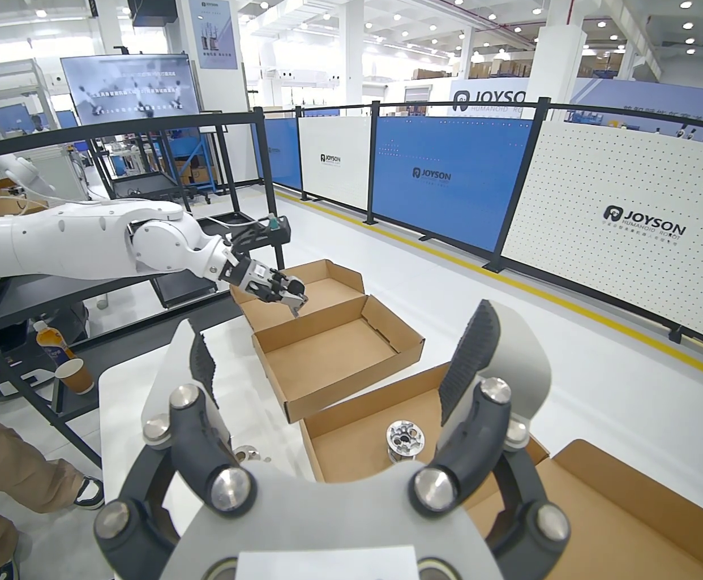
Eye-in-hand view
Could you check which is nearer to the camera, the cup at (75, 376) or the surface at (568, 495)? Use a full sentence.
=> Between the surface at (568, 495) and the cup at (75, 376), the nearer to the camera turns out to be the surface at (568, 495).
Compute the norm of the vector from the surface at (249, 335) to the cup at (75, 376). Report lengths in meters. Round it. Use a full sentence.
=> The 3D distance between the surface at (249, 335) and the cup at (75, 376) comes to 0.39 meters.
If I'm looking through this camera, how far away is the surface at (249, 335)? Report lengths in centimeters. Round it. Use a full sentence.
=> The z-distance from the camera to the surface at (249, 335) is 68 centimeters.
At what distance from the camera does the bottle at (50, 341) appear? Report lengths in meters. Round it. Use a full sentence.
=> The estimated depth of the bottle at (50, 341) from the camera is 0.74 meters.
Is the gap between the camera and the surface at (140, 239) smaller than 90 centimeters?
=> yep
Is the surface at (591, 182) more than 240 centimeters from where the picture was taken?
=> nope
